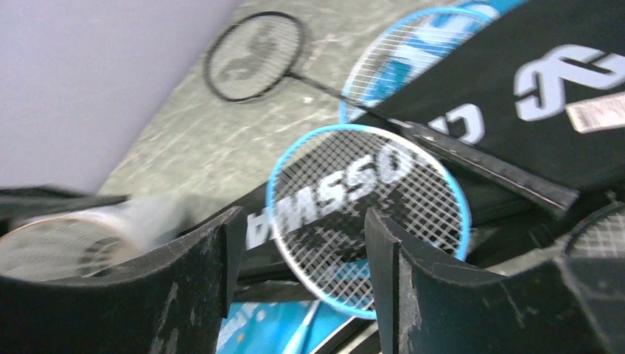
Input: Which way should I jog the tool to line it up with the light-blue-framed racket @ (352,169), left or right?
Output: Right for the light-blue-framed racket @ (352,169).
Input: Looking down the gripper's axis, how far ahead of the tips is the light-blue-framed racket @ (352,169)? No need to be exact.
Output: Estimated 7 inches.
